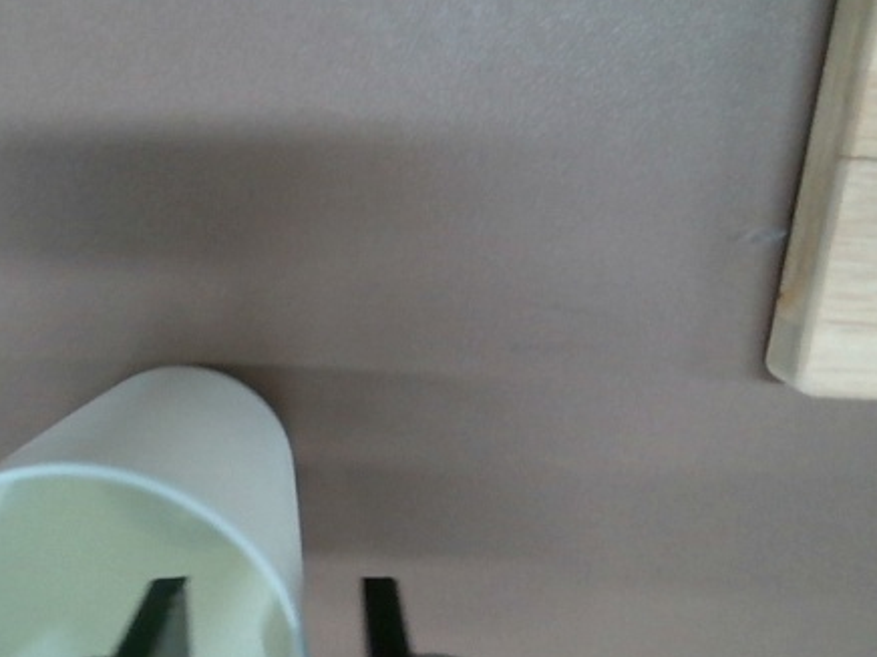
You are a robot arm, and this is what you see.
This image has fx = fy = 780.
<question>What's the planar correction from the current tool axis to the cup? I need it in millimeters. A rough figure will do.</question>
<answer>Move 55mm left and 5mm up to align with the cup.</answer>
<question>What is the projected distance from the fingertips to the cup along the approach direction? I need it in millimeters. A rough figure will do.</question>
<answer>6mm forward.</answer>
